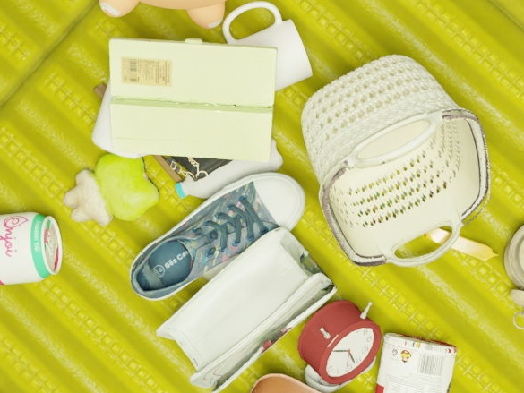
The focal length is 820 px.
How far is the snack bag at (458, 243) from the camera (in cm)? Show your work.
Endpoints: (430, 232), (495, 256)
Real span ≈ 8.5 cm
Span in the image = √((495 − 430)² + (256 − 232)²) = 69 px
Depth = focal length × real span / span in the image = 820 × 8.5 / 69 = 101.0 cm
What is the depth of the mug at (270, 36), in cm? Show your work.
Endpoints: (236, 8), (307, 78)
Real span ≈ 12.2 cm
Span in the image = √((307 − 236)² + (78 − 8)²) = 100 px
Depth = focal length × real span / span in the image = 820 × 12.2 / 100 = 100.0 cm
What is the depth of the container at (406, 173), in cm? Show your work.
Endpoints: (396, 54), (396, 265)
Real span ≈ 23.3 cm
Span in the image = 265 − 54 = 211 px
Depth = focal length × real span / span in the image = 820 × 23.3 / 211 = 90.5 cm
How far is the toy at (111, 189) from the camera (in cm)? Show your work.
Endpoints: (63, 197), (159, 197)
Real span ≈ 12.1 cm
Span in the image = 159 − 63 = 96 px
Depth = focal length × real span / span in the image = 820 × 12.1 / 96 = 103.4 cm
